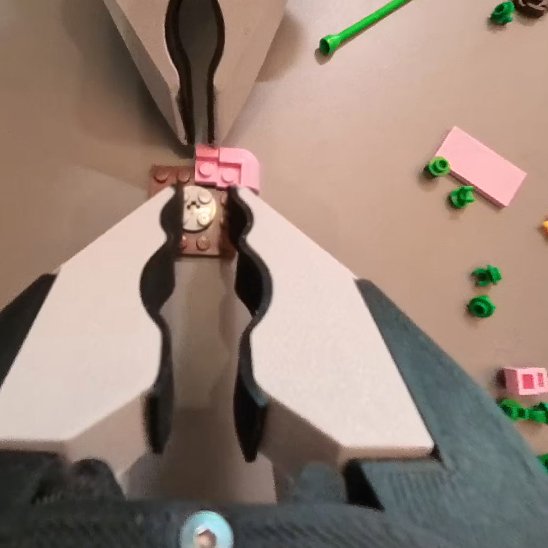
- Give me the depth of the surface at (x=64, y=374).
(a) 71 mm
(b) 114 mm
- a
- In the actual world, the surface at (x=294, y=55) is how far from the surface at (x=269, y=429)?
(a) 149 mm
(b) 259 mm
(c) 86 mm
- a
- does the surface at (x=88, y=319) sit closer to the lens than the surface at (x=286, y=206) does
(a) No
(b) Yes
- b
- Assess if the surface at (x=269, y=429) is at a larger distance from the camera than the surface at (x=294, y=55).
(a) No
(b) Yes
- a
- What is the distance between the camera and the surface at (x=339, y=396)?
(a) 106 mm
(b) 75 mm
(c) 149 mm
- b
